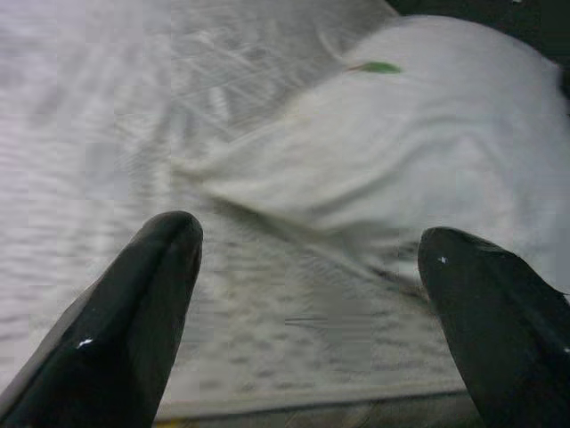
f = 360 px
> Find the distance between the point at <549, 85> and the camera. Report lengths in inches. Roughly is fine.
I'd estimate 17in.
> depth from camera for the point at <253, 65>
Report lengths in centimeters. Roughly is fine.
Approximately 66cm.
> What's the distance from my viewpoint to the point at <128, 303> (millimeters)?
62mm from the camera.
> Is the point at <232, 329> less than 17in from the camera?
Yes.
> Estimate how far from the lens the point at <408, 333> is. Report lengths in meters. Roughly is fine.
About 0.34m.
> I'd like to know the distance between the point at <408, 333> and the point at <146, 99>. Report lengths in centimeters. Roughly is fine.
Around 45cm, point to point.
